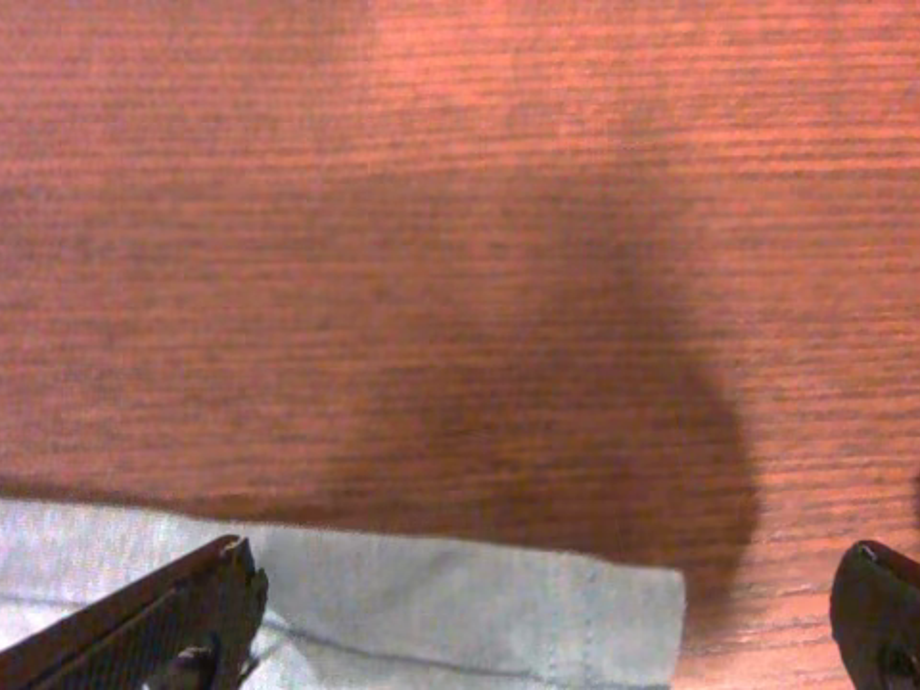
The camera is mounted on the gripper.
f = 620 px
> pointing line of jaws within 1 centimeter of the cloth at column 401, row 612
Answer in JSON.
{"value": false}
